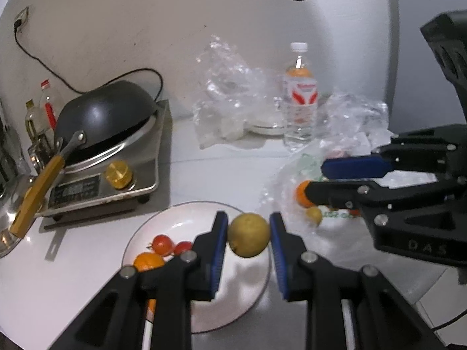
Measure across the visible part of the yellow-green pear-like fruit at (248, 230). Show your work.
Physical size: about 2.6 cm
Edge pixels: (248, 212), (248, 258)
Size in pixels = 258 - 212 = 46 px
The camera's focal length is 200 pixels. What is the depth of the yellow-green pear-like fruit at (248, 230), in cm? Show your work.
Depth = focal length * physical size / size in pixels = 200 * 2.6 / 46 = 11.3 cm
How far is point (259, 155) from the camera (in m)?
0.429
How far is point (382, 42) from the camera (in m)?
0.652
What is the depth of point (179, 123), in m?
0.617
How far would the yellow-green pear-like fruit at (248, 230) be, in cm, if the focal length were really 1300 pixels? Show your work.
Depth = focal length * physical size / size in pixels = 1300 * 2.6 / 46 = 73.5 cm
